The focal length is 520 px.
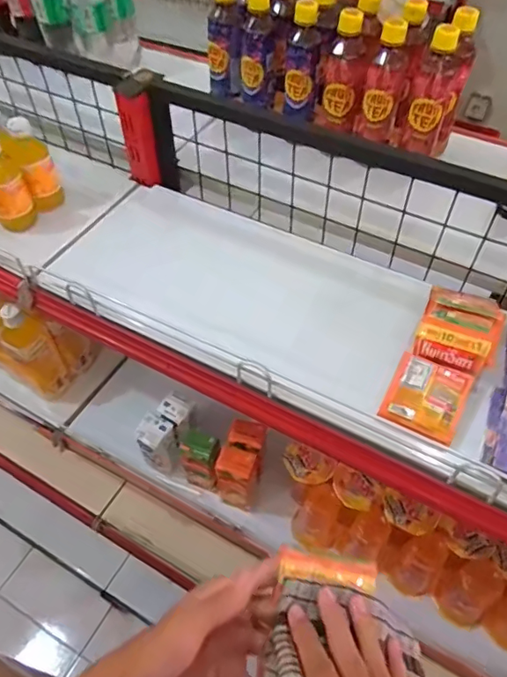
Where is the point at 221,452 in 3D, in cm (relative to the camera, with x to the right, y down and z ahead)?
(-4.4, 15.7, 71.1)

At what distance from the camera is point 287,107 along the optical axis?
824 millimetres

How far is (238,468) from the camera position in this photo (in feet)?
2.296

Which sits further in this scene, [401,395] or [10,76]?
[10,76]

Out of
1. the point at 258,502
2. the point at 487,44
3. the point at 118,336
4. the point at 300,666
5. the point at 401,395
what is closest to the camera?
the point at 300,666

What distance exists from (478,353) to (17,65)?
2.708 ft

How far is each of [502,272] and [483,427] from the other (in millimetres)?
207

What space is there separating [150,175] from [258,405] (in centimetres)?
38.3

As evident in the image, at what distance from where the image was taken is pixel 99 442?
890 mm

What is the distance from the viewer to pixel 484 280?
0.643 meters

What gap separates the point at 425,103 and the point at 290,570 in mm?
617

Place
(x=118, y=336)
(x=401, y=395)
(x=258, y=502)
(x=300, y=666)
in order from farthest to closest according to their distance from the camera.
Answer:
(x=258, y=502) → (x=118, y=336) → (x=401, y=395) → (x=300, y=666)

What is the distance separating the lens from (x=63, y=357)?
0.873 meters

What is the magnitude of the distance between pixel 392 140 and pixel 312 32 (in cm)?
19.0

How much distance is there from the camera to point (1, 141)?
66.1 centimetres

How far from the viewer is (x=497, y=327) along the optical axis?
1.863ft

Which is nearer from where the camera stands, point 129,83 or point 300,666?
point 300,666

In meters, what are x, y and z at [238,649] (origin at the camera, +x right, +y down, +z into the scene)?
(-0.011, 0.229, 0.382)

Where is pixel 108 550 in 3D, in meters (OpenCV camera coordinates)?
(-0.402, 0.587, 1.433)

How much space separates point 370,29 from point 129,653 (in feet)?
2.656

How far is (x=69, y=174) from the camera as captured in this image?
1260 mm

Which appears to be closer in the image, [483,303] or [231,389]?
[483,303]

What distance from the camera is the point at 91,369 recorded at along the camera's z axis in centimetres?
93.9
